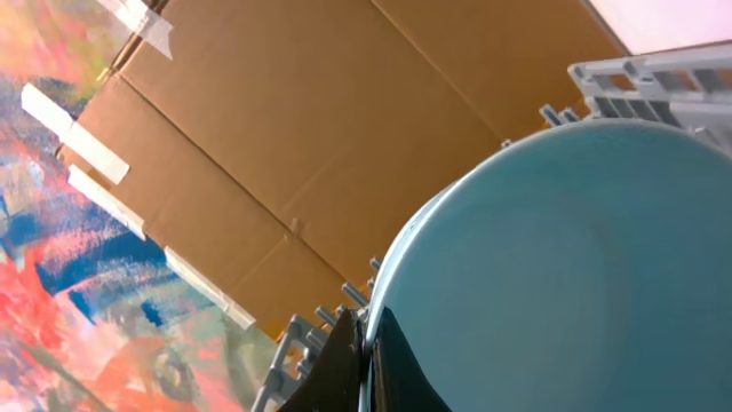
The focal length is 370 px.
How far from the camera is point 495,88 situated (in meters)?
0.595

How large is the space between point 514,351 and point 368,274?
596 mm

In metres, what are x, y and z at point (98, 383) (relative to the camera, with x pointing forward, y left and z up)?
(0.855, 0.614, -0.419)

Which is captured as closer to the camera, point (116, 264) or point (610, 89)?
point (610, 89)

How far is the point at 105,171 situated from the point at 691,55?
0.842 metres

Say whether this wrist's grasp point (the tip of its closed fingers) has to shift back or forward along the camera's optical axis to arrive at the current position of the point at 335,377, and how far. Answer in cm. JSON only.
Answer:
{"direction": "back", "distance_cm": 3.1}

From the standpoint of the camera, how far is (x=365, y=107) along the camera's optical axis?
24.44 inches

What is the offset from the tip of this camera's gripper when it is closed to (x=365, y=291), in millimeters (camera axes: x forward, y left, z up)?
(612, -6, -131)

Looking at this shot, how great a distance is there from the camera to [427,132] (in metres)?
0.624

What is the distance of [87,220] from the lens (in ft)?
2.414

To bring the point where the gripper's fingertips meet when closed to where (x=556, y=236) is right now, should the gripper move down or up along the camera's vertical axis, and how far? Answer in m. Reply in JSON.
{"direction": "up", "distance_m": 0.024}

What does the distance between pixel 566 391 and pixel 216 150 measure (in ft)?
2.146

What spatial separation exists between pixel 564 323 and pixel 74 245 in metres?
0.913

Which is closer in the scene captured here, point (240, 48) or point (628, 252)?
point (628, 252)

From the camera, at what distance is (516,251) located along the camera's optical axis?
0.118 m

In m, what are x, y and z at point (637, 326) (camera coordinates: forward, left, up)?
(0.123, -0.092, -0.041)

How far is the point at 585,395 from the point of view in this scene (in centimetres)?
12.7

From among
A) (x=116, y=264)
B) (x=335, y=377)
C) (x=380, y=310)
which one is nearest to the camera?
(x=335, y=377)

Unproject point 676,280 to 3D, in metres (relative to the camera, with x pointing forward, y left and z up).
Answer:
(0.118, -0.101, -0.025)

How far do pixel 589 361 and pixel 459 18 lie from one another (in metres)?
0.562

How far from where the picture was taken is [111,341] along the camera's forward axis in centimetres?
81.8

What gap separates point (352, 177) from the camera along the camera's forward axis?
65.9 centimetres

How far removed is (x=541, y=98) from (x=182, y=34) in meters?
0.598

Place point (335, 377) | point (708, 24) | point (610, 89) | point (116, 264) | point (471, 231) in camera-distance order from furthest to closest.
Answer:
point (116, 264) → point (708, 24) → point (610, 89) → point (471, 231) → point (335, 377)

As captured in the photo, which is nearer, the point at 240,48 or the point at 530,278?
the point at 530,278

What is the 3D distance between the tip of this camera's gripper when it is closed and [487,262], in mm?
48

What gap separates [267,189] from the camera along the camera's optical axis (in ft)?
2.229
